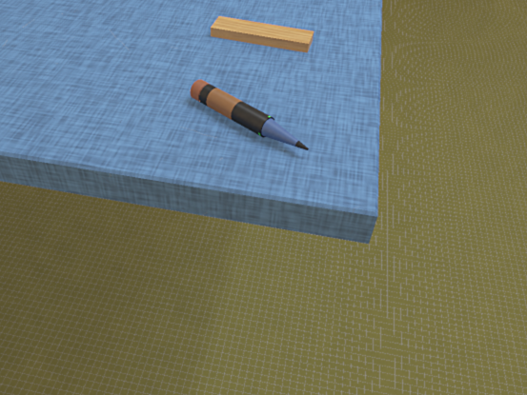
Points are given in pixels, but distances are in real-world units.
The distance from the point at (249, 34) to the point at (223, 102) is 4in.
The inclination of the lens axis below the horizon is 45°.
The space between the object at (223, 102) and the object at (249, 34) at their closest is 3in.
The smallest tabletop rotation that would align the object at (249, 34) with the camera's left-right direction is 15°.
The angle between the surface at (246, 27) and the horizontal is 0°.
